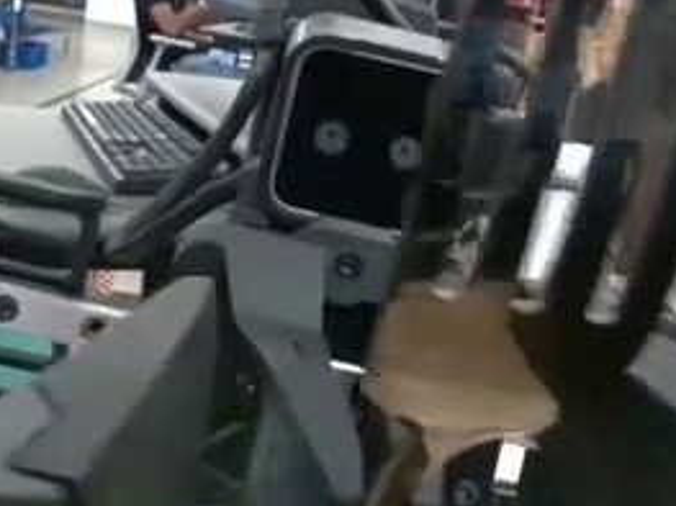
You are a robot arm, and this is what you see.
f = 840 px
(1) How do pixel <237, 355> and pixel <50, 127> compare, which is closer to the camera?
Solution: Pixel <237, 355>
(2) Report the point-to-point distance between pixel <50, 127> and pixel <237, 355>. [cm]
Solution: 114.1 cm
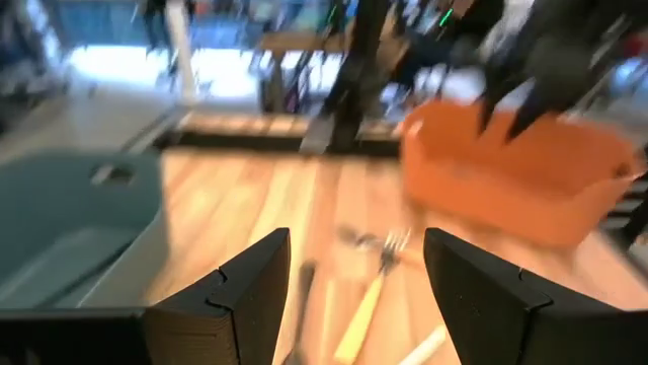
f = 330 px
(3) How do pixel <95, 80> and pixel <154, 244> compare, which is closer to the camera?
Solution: Pixel <154, 244>
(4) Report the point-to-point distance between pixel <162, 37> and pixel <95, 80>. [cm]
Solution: 95.7 cm
